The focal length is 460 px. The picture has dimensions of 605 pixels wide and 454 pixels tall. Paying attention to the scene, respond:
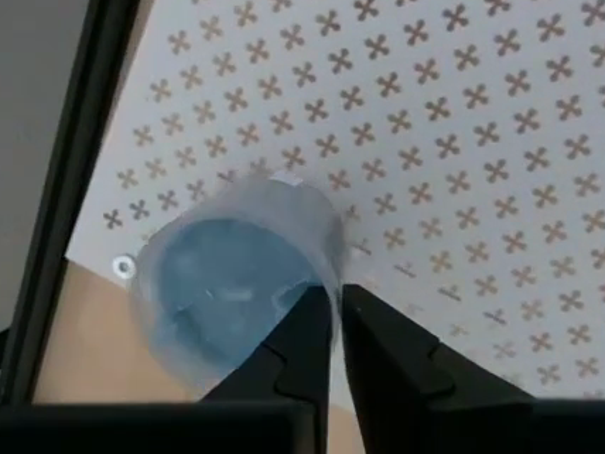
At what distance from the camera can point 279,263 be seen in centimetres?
11.9

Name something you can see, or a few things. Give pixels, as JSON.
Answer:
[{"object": "clear cup", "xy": [235, 287]}]

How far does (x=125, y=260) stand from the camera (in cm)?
15.7

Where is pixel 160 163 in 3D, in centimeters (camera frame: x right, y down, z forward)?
(-4.6, -2.0, 14.5)

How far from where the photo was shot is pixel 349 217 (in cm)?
14.2

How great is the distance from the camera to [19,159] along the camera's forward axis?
3.751ft

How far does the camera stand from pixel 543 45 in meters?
0.122

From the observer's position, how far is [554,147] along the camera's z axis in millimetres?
128

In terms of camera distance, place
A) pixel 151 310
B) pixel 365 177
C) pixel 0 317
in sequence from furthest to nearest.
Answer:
pixel 0 317, pixel 365 177, pixel 151 310

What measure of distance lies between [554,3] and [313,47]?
64 millimetres

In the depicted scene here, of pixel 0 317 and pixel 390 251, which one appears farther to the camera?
pixel 0 317

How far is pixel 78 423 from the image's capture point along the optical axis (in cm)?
3.5

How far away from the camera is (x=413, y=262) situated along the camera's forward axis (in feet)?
0.467

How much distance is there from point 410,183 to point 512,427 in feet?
0.336

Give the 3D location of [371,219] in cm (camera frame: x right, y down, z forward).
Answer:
(2.1, -0.2, 14.1)

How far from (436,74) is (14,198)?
1317 millimetres

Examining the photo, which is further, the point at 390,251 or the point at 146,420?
the point at 390,251
